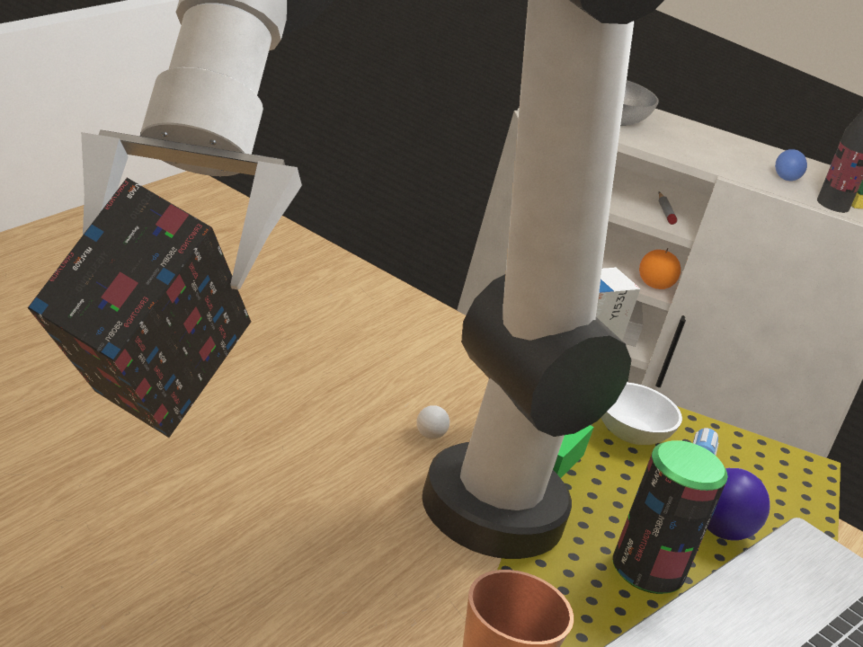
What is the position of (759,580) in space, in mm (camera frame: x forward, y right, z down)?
(1313, 291, 228)

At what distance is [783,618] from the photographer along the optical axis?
4.177 ft

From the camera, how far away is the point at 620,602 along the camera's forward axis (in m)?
1.259

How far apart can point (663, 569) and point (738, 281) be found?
1498 mm

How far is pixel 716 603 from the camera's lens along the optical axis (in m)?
1.269

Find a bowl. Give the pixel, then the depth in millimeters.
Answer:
(642, 416), 1517 millimeters

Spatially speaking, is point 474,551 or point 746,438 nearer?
point 474,551

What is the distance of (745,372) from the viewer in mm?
2762

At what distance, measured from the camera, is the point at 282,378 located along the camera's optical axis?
1.432m

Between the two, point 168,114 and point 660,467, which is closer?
point 168,114

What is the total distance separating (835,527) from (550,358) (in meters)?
0.436

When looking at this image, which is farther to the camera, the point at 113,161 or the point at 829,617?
the point at 829,617

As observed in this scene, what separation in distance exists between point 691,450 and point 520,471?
0.148 metres

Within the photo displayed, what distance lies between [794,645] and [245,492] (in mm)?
481

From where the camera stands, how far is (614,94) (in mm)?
1066

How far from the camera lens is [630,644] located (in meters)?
1.195

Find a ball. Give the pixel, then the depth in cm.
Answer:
(432,421), 138.4 cm

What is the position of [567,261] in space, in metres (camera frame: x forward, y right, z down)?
(1.139, 0.105, -0.048)

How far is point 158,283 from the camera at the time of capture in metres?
0.897
